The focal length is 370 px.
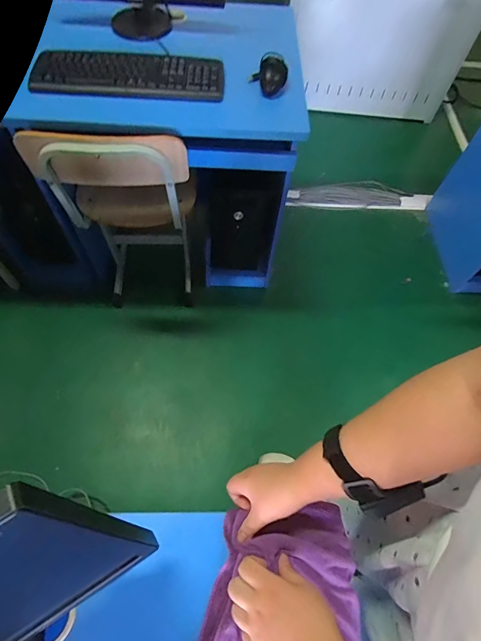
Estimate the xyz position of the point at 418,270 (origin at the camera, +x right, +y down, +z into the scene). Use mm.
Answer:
(772, -220, 1603)

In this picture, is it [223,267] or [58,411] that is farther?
[223,267]

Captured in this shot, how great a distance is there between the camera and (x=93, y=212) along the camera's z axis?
115.2 cm

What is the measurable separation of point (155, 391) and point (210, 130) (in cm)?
83.0

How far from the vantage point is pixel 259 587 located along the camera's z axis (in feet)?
1.311

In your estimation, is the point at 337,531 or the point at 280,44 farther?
the point at 280,44

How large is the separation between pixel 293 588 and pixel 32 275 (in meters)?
1.415

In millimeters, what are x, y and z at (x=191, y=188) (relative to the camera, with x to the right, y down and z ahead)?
(-156, -418, 1168)

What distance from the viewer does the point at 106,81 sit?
90.0 cm

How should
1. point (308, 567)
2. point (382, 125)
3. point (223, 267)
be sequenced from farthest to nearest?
point (382, 125) → point (223, 267) → point (308, 567)

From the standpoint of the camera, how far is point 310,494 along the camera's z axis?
40.5 centimetres

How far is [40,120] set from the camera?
865 mm

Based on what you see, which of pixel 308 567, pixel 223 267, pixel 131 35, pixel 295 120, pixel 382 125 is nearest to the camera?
pixel 308 567

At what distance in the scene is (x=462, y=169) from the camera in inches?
63.13

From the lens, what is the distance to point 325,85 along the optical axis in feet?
7.309

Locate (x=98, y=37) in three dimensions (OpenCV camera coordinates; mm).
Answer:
(-403, -804, 1047)

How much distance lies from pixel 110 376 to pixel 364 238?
120.2cm

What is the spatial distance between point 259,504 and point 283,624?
114 mm

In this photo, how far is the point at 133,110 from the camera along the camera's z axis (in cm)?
86.5

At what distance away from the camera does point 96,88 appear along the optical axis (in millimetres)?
896

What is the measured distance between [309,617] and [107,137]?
36.28 inches

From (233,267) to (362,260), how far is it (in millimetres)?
570

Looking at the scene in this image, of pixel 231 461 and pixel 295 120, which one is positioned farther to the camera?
pixel 231 461
